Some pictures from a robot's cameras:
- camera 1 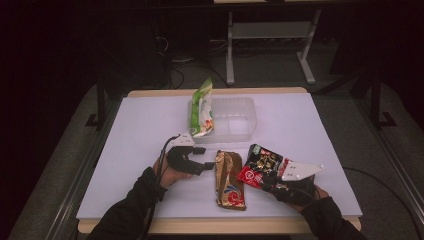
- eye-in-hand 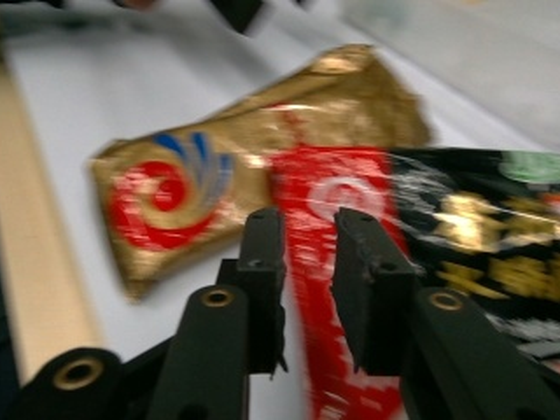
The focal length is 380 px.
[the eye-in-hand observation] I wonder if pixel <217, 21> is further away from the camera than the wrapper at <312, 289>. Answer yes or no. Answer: Yes
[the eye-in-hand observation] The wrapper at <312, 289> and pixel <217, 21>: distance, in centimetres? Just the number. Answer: 26.7
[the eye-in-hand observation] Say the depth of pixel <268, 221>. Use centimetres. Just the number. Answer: 9.4
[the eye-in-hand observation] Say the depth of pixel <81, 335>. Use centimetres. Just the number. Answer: 16.6
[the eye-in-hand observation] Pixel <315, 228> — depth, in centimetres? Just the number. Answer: 15.3
